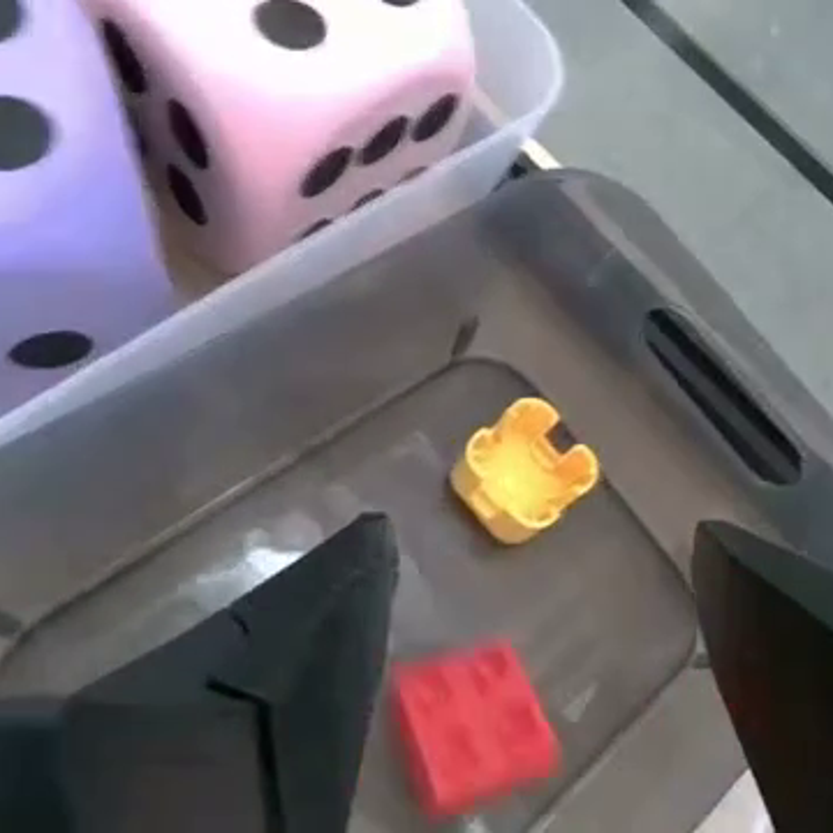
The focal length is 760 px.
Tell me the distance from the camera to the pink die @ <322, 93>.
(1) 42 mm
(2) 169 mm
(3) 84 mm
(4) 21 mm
2
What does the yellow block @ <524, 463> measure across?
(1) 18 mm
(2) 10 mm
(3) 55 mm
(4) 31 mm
4
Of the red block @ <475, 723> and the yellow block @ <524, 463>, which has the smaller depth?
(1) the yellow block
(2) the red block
2
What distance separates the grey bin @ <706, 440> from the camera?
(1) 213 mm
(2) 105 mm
1
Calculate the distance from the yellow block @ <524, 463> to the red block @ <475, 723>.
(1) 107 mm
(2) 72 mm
2
